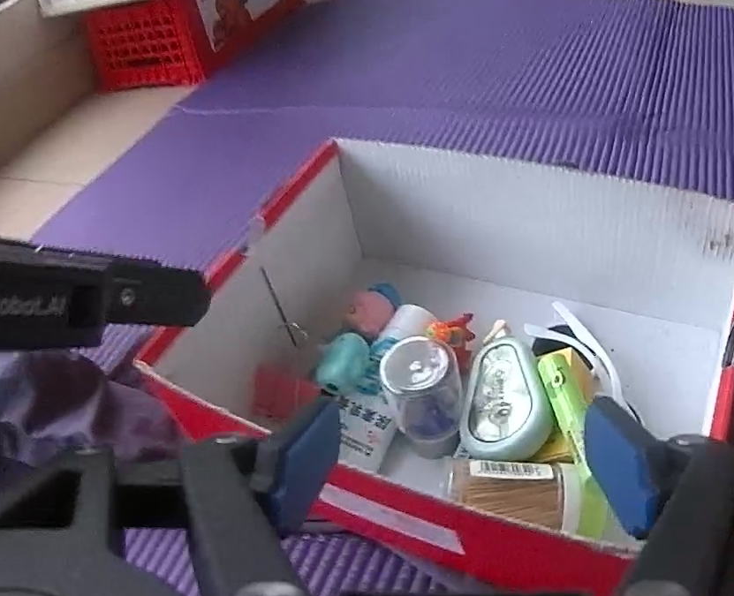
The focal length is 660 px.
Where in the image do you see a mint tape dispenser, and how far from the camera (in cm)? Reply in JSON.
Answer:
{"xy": [503, 398], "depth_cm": 34.4}

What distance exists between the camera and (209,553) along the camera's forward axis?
6.8 centimetres

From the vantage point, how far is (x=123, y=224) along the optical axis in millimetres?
658

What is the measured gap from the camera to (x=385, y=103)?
734 mm

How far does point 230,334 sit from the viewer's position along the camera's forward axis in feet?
1.271

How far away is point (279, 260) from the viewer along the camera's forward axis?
0.415m

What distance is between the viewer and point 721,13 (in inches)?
31.45

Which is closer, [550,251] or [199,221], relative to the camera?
[550,251]

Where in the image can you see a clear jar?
(423,380)

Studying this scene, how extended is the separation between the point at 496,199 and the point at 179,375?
0.219 meters

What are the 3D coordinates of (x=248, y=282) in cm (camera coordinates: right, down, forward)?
(-7.1, -0.8, 39.1)

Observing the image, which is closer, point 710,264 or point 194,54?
point 710,264

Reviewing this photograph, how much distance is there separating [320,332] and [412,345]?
0.122 meters

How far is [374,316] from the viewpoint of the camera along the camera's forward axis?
0.423 m

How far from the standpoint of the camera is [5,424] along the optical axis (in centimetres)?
40.0

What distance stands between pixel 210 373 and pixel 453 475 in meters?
0.155

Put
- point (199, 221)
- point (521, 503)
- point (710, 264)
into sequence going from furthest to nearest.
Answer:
point (199, 221), point (710, 264), point (521, 503)

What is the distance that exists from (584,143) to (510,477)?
407mm

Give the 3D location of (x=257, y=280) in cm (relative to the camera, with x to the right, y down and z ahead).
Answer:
(-6.7, -1.0, 39.9)
